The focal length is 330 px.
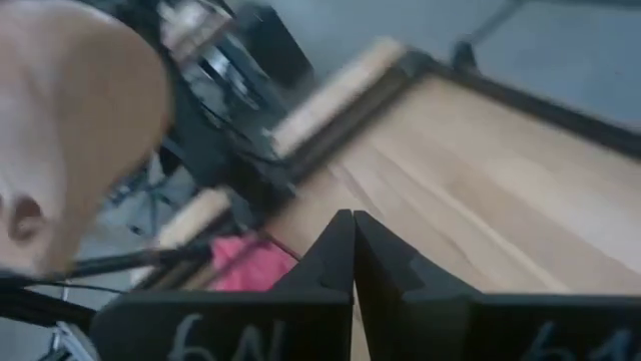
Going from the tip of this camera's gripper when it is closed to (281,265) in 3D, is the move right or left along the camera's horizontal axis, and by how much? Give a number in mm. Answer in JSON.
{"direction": "left", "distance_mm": 63}

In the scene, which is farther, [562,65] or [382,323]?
[562,65]

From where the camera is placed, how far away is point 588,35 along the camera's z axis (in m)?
1.439

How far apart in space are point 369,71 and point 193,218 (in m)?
0.463

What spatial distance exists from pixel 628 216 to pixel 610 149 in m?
0.080

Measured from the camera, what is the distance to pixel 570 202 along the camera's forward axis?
34.0 centimetres

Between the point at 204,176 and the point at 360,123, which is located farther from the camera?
the point at 360,123

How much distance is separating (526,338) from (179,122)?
0.499m

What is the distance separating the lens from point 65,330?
1.721 feet

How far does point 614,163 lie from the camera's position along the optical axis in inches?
13.35

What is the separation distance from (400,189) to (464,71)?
22.0 centimetres

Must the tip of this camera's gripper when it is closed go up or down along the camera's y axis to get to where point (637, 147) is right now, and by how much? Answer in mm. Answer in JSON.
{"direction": "up", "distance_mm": 50}

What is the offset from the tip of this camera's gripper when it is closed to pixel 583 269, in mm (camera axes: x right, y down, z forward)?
(238, 66, 193)

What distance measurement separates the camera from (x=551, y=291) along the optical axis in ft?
1.002

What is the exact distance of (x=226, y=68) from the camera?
4.636 ft

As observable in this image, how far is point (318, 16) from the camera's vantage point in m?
2.512

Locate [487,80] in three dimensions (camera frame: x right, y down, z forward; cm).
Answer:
(24.8, -14.5, 47.7)

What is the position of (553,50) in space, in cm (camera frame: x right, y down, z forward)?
(108.4, -59.4, 149.0)

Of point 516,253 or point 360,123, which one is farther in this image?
point 360,123

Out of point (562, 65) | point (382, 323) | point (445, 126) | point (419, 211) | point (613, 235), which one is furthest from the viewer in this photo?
point (562, 65)

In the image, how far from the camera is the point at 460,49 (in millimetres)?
532

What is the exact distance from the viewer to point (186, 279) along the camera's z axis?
581 millimetres

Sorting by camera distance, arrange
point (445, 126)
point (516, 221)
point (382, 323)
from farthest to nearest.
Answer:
point (445, 126)
point (516, 221)
point (382, 323)

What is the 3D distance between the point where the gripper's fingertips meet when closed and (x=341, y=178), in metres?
0.426

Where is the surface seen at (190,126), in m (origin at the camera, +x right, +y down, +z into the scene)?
(-0.185, -0.076, 0.469)

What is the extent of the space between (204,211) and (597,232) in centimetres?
60.6

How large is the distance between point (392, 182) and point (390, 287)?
0.422 m
